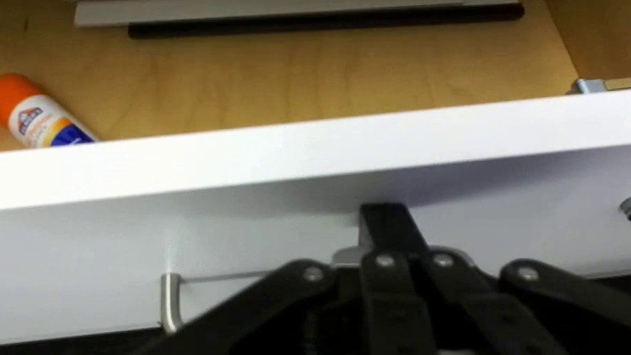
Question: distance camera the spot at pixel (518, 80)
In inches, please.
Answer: 13.0

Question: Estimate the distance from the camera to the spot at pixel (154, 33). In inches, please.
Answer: 13.3

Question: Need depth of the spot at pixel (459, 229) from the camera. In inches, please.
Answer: 7.7

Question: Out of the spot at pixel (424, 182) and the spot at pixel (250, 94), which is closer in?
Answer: spot at pixel (424, 182)

